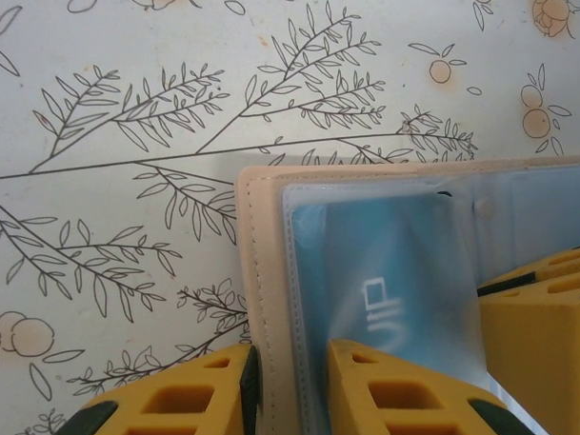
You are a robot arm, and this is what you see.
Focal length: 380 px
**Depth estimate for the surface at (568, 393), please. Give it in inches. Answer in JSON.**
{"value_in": 3.0}

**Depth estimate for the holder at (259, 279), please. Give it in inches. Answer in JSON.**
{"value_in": 3.7}

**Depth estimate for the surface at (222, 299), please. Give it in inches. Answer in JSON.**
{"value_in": 4.0}

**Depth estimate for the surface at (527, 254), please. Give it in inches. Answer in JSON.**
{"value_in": 4.9}

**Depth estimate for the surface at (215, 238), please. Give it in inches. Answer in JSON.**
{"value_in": 4.0}

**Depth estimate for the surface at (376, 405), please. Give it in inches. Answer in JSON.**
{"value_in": 2.6}

